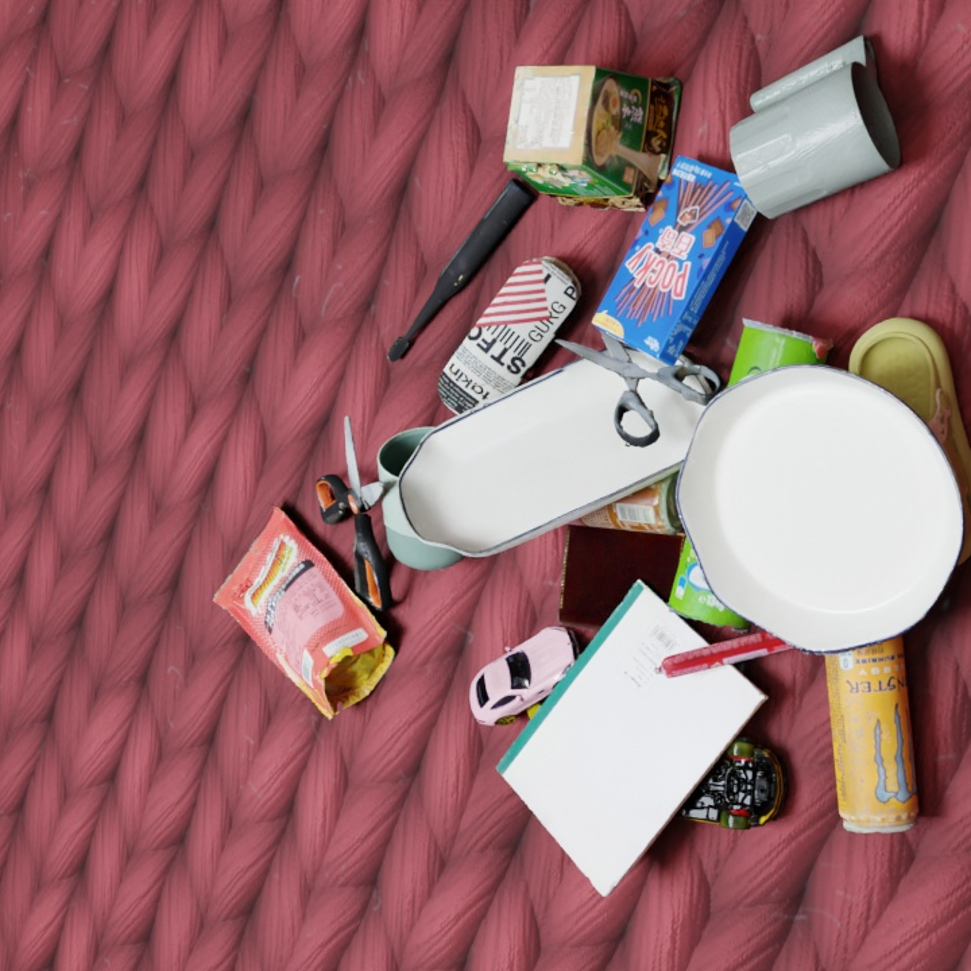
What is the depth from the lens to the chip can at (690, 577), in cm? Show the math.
Opposite edges: (787, 330), (708, 624)
Physical size across the view: about 23.6 cm
Apparent size = sqrt((787 - 708)^2 + (624 - 330)^2) = 304 px
Focal length: about 1240 px
Distance = focal length * physical size / apparent size = 1240 * 23.6 / 304 = 96.3 cm
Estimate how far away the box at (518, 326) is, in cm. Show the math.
Opposite edges: (564, 262), (453, 412)
Physical size across the view: about 16.6 cm
Apparent size = sqrt((564 - 453)^2 + (412 - 262)^2) = 187 px
Distance = focal length * physical size / apparent size = 1240 * 16.6 / 187 = 110.1 cm
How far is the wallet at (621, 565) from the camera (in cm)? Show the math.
Opposite edges: (561, 576), (674, 576)
Physical size across the view: about 9.6 cm
Apparent size = 674 - 561 = 113 px
Distance = focal length * physical size / apparent size = 1240 * 9.6 / 113 = 105.3 cm
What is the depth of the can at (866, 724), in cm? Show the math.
Opposite edges: (863, 647), (882, 833)
Physical size across the view: about 13.8 cm
Apparent size = sqrt((882 - 863)^2 + (833 - 647)^2) = 187 px
Distance = focal length * physical size / apparent size = 1240 * 13.8 / 187 = 91.5 cm
